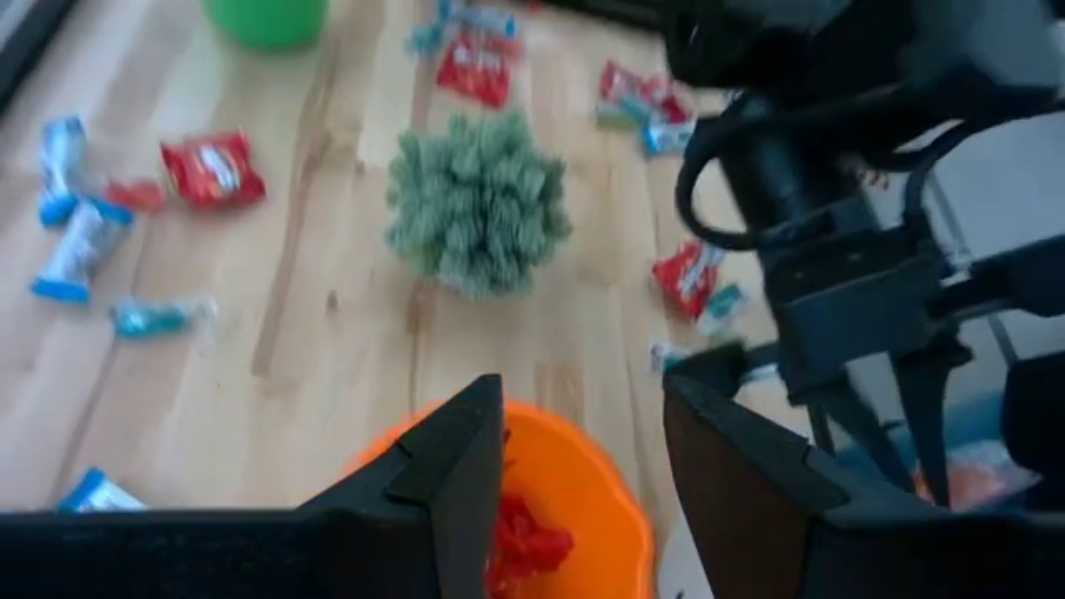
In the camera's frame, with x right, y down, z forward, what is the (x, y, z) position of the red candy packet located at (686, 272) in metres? (0.144, -0.032, 0.523)
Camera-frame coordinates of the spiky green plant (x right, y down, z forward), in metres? (-0.042, -0.053, 0.382)
